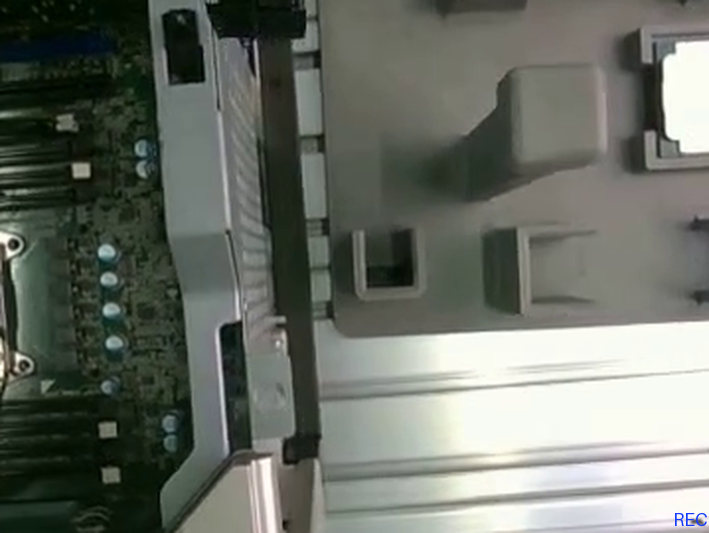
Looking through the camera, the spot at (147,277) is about 0.35 m away.
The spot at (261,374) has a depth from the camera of 0.22 m.
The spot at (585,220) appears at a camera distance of 0.37 m.
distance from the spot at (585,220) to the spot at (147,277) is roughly 0.21 m
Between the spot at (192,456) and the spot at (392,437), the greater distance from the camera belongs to the spot at (392,437).
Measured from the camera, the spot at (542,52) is 0.37 m away.
